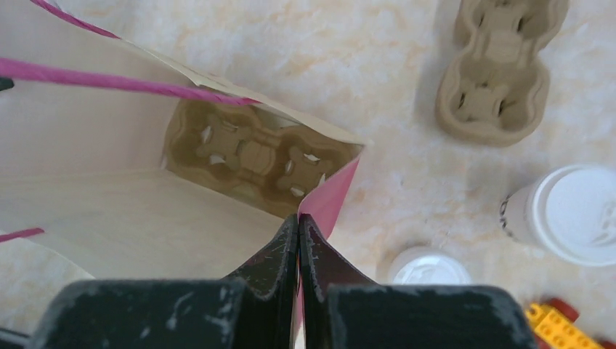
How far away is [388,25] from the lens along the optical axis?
17.48 inches

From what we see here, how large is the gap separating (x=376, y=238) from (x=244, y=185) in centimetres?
17.9

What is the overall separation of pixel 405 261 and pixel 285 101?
26.6cm

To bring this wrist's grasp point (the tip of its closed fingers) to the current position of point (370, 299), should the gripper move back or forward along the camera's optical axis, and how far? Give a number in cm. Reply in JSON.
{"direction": "back", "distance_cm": 11.6}

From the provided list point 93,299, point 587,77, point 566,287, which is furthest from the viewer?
point 587,77

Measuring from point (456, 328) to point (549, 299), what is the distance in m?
0.444

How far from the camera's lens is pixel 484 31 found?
35.0cm

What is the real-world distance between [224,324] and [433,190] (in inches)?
15.98

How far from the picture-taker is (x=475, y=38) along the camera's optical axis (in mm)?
349

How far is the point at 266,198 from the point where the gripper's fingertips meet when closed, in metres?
0.227

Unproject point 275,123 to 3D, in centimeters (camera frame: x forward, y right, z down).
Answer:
(38.1, -3.9, -6.4)

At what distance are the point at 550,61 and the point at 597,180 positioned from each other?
8.49 inches

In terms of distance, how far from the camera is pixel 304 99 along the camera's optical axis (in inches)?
17.56

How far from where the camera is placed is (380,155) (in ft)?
1.371

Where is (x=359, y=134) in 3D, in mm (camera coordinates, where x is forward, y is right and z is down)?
(426, 70, -58)

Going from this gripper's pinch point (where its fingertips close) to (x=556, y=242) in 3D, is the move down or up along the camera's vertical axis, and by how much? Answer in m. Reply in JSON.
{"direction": "down", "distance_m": 0.036}

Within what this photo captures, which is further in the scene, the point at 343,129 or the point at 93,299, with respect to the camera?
the point at 343,129

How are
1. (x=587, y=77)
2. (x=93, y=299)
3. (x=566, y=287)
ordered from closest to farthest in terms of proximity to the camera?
(x=93, y=299) → (x=566, y=287) → (x=587, y=77)

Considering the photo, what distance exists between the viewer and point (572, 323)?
355 mm

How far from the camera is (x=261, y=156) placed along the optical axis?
0.378m

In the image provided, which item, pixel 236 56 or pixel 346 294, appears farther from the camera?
pixel 236 56

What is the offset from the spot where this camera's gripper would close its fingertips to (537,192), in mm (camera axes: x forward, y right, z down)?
(131, 211, -6)

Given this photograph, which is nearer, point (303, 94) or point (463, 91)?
point (463, 91)

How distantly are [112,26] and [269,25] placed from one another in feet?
0.892

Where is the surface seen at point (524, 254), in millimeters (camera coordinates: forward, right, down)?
(374, 260, 94)

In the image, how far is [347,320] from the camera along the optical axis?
0.032 metres

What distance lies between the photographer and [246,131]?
0.382 m
